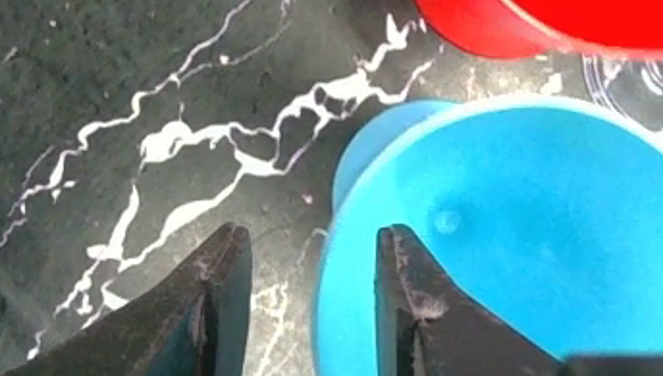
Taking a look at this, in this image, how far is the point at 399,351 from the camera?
11.0 cm

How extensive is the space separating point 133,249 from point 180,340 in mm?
232

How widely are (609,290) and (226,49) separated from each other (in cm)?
18.6

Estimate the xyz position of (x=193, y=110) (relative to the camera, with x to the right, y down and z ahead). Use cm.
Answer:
(-5.2, -2.9, 31.5)

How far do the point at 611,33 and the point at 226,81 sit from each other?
180 mm

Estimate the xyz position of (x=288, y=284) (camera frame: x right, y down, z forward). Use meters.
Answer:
(-0.016, 0.037, 0.324)

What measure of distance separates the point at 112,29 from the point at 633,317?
219mm

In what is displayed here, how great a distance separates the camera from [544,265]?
7.00 inches

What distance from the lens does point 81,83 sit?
0.31m

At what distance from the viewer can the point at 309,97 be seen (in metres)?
0.31

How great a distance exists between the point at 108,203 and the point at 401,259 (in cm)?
21.9

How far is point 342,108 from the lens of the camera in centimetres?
31.5

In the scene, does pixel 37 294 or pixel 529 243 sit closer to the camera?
pixel 529 243

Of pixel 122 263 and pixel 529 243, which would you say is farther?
pixel 122 263

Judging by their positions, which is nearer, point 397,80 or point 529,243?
point 529,243

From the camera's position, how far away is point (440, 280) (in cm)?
11.3

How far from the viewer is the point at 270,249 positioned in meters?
0.32

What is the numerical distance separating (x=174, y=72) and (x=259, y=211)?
0.06m

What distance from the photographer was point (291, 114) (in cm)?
31.5

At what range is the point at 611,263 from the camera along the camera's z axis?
0.17 meters

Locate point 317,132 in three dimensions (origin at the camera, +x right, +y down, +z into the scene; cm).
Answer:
(-0.5, -2.1, 31.6)
